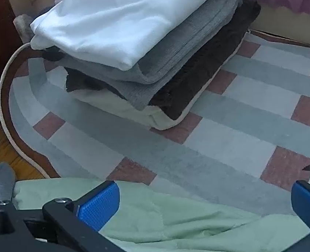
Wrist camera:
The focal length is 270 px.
> Estimate the distance between the camera and the point at (170, 156). [meters]
0.439 m.
> What distance is the white garment near (140, 3) from the camera at in meters?
0.324 m.
> How far is the checked rug near (236, 127) from me, looking through this camera in meters?
0.447 m.
> Estimate how far the point at (166, 58) lies from the pale green cloth near (177, 219) in the physical scene. [meters]
0.206 m.
> What distance is the point at (42, 87) from the camera at in meters?
0.654 m.
